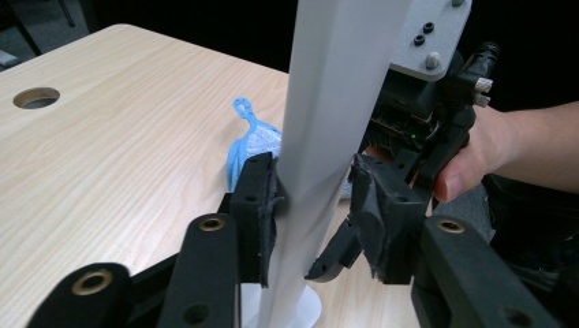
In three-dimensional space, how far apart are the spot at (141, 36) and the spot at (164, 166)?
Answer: They're about 33 cm apart.
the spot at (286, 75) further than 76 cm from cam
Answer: nope
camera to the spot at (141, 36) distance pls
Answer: Close to 54 cm.
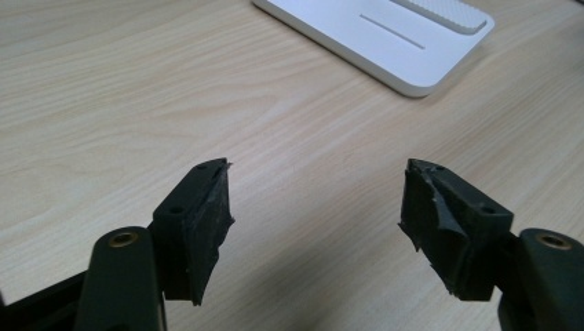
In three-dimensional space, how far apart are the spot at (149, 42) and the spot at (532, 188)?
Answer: They're about 26 cm apart.
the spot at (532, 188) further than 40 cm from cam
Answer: nope
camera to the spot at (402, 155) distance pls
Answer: Close to 17 cm.
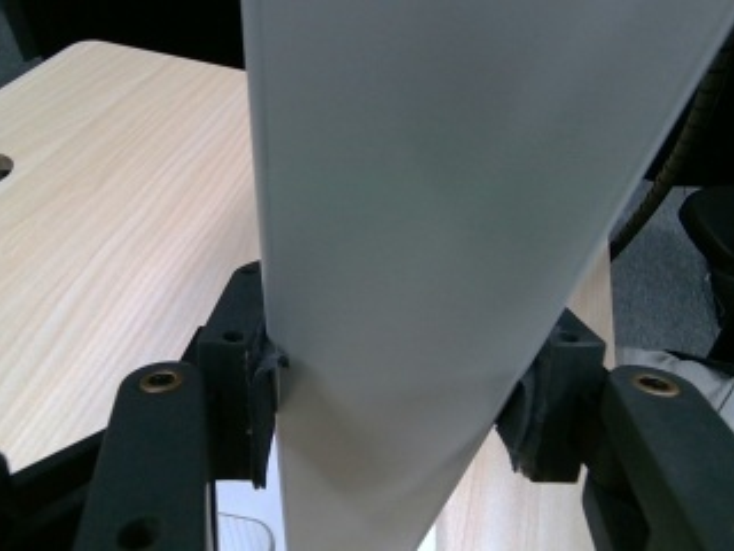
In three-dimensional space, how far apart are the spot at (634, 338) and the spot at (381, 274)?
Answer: They're about 123 cm apart.
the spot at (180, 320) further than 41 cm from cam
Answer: nope
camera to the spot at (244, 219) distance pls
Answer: Close to 39 cm.
